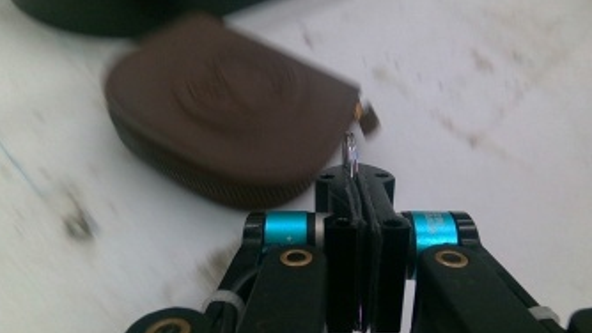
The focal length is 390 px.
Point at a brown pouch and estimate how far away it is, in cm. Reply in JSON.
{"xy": [229, 114], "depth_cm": 16.4}
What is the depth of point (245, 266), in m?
0.083
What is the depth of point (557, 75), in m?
0.261
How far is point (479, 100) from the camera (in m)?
0.235
